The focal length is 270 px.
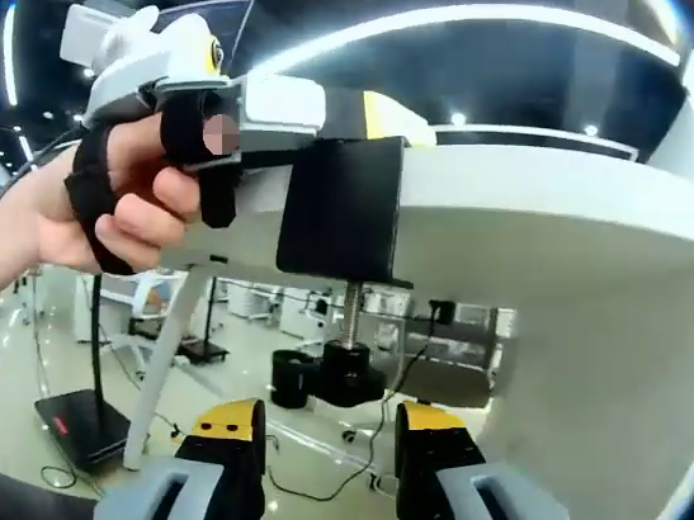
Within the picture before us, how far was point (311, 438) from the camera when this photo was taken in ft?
3.24

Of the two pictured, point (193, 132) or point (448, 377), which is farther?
point (448, 377)

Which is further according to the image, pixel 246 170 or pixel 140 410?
pixel 140 410

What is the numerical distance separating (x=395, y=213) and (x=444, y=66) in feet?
9.44

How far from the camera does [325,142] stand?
10.4cm

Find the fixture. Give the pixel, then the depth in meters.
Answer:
[343,209], 0.097 meters

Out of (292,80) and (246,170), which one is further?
(246,170)

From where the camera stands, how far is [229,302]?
3011 millimetres

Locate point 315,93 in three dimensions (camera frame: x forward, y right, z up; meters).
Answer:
(0.091, -0.012, 0.066)

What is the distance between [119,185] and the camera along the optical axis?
9.3cm

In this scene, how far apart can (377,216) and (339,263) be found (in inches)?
0.83

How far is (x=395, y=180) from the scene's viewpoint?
89 millimetres

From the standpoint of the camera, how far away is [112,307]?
1.09m

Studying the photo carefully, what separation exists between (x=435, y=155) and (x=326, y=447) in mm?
1185

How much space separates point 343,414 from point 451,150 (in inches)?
58.01

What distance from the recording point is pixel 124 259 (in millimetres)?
98

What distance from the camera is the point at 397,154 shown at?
0.09 meters

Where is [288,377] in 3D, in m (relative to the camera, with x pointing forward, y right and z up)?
(1.290, -0.304, -0.615)
